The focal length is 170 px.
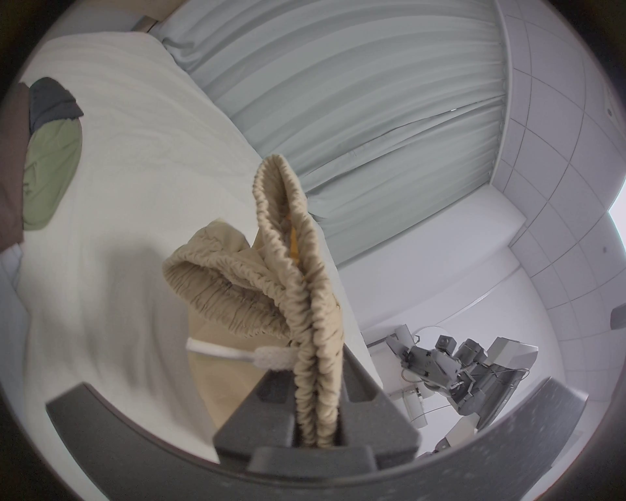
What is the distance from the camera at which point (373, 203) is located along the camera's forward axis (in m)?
1.556

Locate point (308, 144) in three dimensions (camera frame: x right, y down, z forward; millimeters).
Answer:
(-30, -727, 1036)

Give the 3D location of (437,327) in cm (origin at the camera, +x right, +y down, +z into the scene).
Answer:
(178.6, 110.1, 195.6)

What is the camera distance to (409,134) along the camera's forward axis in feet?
3.339

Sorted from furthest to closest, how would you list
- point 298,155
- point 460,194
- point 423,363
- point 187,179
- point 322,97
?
point 460,194, point 298,155, point 322,97, point 187,179, point 423,363

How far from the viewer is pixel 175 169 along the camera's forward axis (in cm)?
27.3

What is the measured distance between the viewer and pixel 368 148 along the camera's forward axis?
1.089 metres

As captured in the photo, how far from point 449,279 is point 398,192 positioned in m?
1.274

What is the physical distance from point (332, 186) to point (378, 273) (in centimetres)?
129.3

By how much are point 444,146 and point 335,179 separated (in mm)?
1103

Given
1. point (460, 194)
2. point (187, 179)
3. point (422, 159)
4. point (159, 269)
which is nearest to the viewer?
point (159, 269)

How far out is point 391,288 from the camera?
197.8cm

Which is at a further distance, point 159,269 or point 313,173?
point 313,173

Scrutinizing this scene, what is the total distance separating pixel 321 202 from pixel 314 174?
279mm

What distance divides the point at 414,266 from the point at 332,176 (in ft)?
4.953

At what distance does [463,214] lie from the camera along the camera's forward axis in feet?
5.753

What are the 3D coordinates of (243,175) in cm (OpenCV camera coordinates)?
(-26.5, -28.7, 58.6)

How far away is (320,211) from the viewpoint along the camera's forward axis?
148.5 cm

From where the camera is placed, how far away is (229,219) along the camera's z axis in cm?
38.5

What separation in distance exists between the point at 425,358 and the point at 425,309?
91.55 inches

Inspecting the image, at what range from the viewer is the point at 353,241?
195.0 centimetres

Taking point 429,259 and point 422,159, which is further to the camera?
point 429,259

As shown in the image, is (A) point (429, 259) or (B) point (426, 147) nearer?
(B) point (426, 147)
